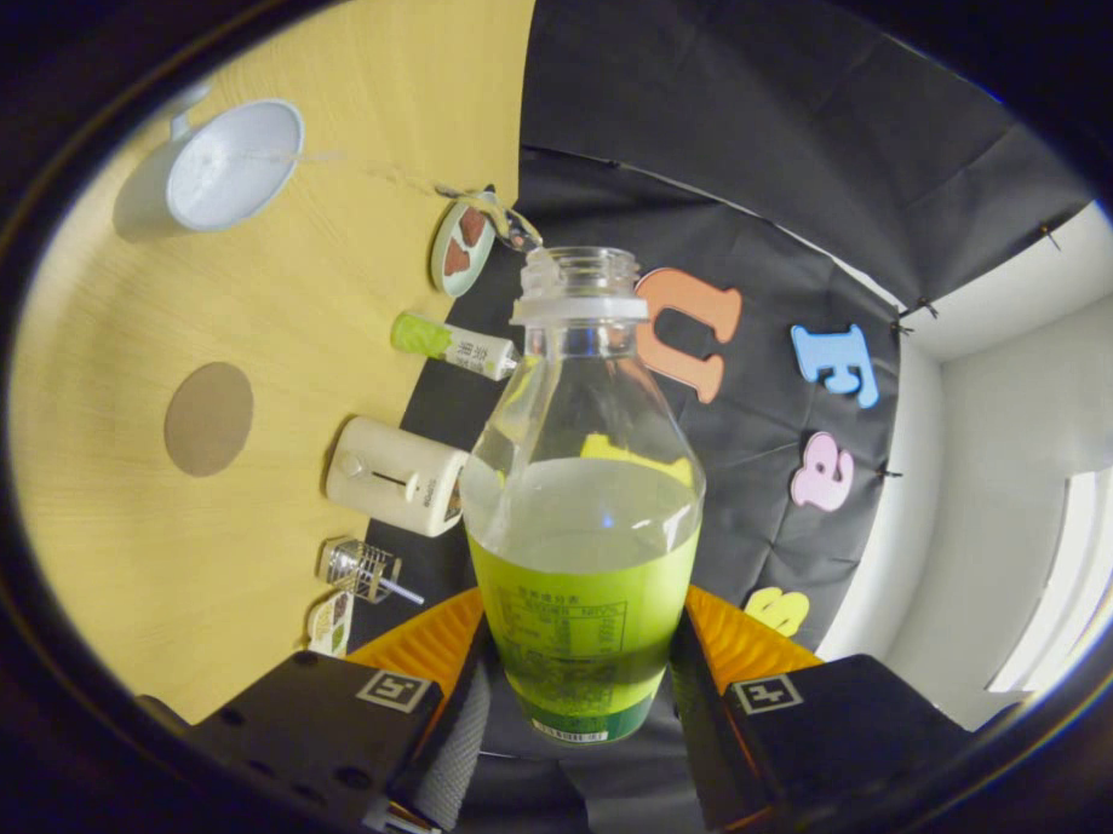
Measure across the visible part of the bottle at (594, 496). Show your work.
Real size ≈ 6.1 cm
Edges: (465, 469), (700, 519)
Apparent size = √((700 − 465)² + (519 − 469)²) = 240 px
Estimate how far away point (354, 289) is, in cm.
38.0
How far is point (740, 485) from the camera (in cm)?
88.4
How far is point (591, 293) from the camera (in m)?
0.089
